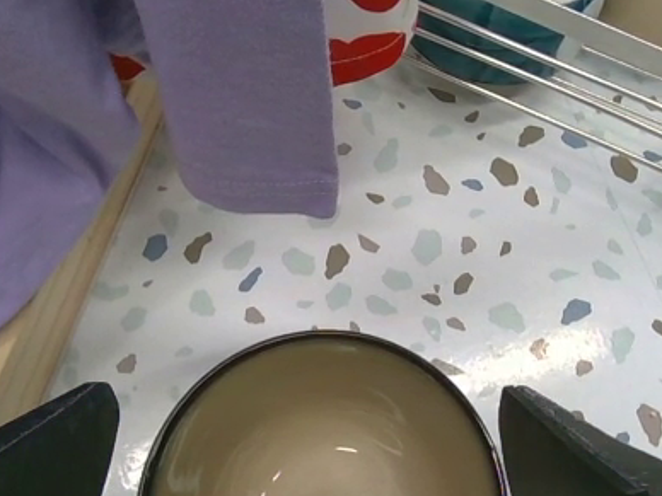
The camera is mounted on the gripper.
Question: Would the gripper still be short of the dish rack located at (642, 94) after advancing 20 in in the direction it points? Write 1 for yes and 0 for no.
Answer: 0

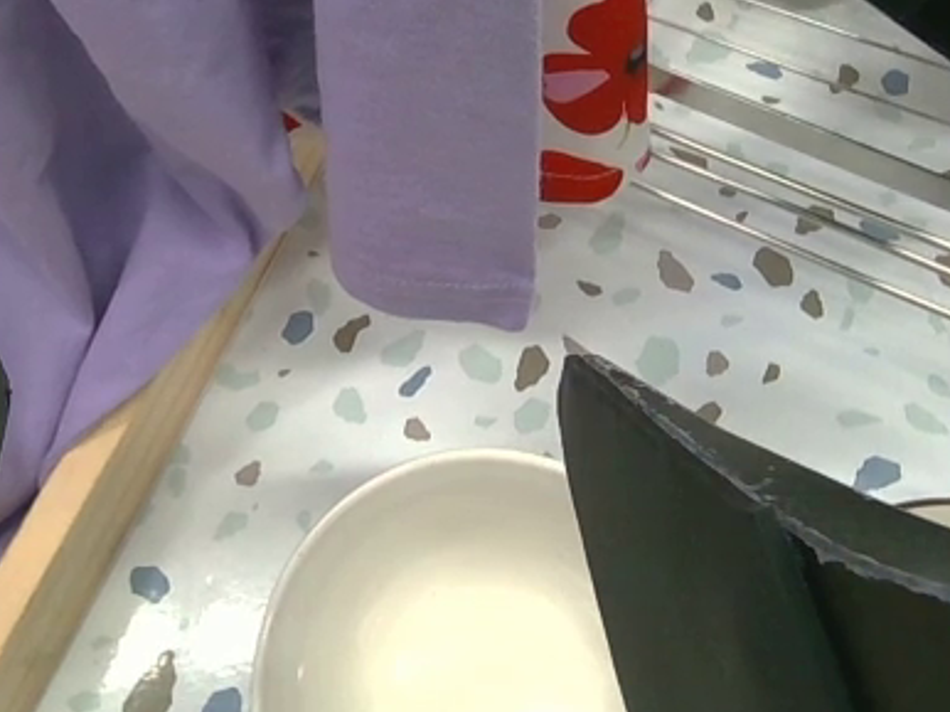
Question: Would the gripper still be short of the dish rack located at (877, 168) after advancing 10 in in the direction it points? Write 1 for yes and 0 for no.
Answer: 0

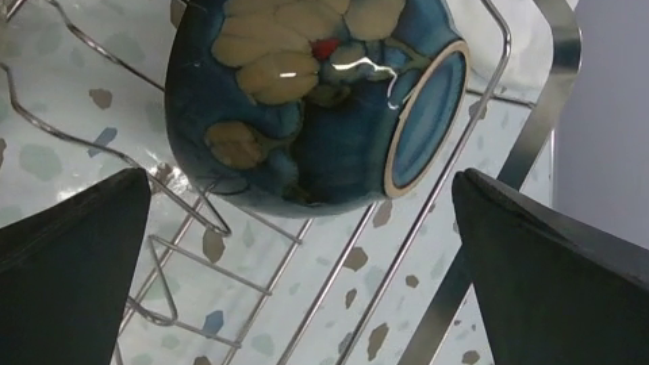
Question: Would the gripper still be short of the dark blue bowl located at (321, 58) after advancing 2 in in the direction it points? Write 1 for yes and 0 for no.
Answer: 0

